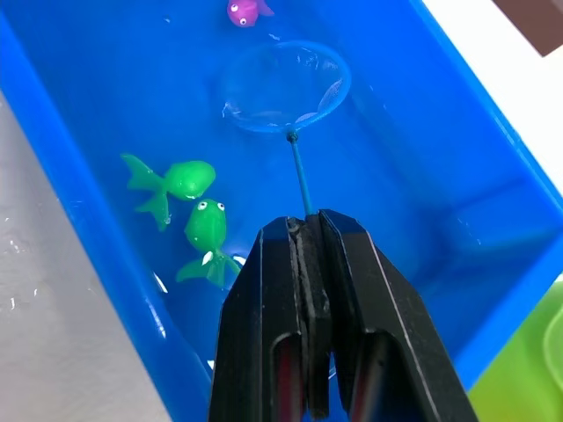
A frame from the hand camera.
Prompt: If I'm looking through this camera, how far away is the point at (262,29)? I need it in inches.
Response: Roughly 8.2 in

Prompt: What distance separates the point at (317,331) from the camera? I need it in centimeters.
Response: Roughly 6.1 cm

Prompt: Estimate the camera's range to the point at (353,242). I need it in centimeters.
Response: Roughly 7.2 cm

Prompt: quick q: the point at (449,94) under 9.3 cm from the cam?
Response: No

